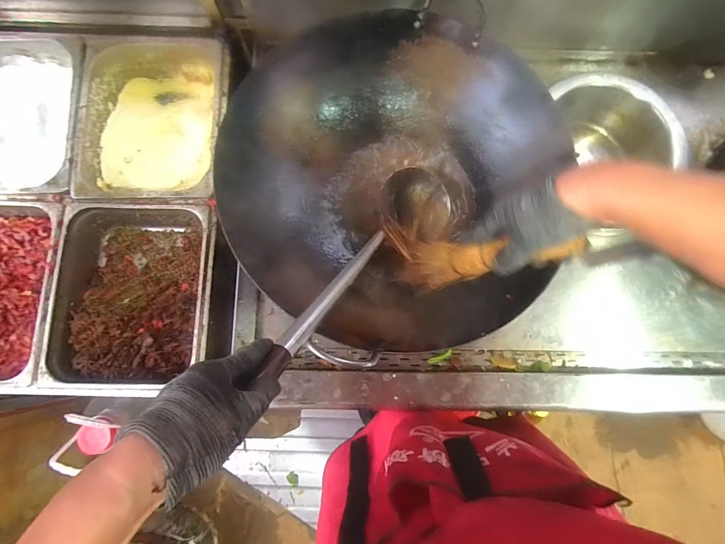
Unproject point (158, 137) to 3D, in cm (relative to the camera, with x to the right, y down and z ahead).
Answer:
(-41.4, -27.4, 76.3)

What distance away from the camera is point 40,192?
0.68 metres

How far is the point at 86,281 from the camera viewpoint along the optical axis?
699 millimetres

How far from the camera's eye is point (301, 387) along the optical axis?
0.60 m

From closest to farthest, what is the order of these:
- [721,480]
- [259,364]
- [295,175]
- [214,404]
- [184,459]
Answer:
1. [184,459]
2. [214,404]
3. [259,364]
4. [295,175]
5. [721,480]

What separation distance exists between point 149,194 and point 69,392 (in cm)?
35.2

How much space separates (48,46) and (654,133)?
116.1 centimetres

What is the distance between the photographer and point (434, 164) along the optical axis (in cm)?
62.5

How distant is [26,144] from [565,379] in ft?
3.72

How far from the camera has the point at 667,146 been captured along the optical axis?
2.264ft

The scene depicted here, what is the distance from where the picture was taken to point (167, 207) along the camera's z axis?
678 mm

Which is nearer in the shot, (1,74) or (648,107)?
(648,107)

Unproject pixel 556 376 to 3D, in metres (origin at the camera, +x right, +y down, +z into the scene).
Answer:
(0.318, 0.171, 0.619)

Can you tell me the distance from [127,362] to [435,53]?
719 mm

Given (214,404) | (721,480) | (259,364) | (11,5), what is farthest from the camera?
(721,480)

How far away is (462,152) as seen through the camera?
632 mm

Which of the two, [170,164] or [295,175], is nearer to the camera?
[295,175]

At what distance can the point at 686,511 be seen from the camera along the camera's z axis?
1.22m

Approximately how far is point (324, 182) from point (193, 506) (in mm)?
1151

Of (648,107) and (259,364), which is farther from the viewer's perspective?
(648,107)

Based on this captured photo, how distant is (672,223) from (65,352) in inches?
33.27

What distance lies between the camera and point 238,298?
0.63 m

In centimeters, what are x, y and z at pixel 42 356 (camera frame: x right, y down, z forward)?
(-54.0, 14.2, 63.5)
